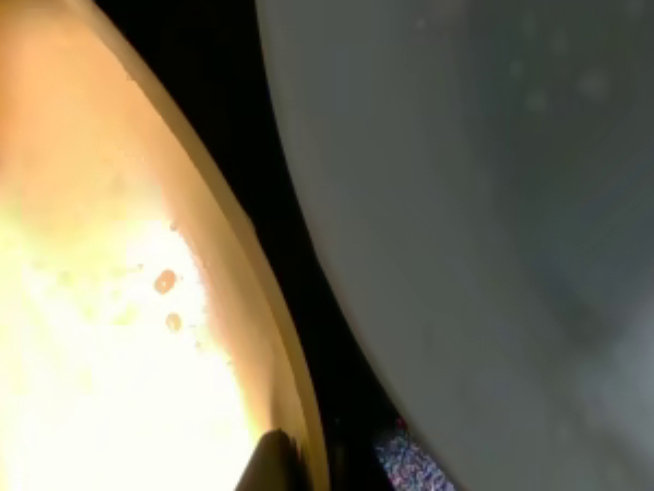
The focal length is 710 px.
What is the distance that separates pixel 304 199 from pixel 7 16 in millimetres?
39

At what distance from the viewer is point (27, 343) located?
9.8 centimetres

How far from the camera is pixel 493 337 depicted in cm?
8.3

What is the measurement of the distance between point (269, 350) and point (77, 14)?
44mm

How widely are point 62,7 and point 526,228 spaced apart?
5.6 centimetres

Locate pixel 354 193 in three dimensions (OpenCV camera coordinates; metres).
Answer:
(0.003, -0.006, 0.077)

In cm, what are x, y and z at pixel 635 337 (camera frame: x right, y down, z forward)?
(3.6, 1.1, 8.3)

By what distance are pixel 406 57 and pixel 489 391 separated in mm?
40

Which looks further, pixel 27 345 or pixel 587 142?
pixel 27 345

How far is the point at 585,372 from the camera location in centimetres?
8.5

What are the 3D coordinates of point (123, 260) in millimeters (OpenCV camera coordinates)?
(-26, 2, 89)

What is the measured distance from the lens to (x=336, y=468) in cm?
8.0

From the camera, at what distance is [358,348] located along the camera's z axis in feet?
0.295

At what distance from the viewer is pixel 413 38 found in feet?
0.232

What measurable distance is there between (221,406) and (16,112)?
0.045 meters

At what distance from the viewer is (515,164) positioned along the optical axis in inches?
3.00

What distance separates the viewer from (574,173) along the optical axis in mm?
76

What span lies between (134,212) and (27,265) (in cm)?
1.9

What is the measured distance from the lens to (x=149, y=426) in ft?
0.321
